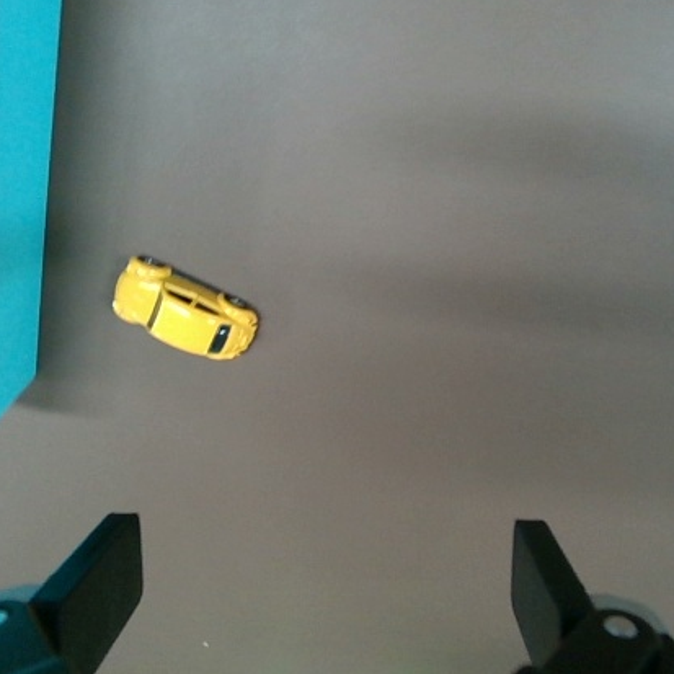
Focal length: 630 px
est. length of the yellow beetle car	10.6cm.
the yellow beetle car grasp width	5.1cm.
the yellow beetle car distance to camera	45.6cm.
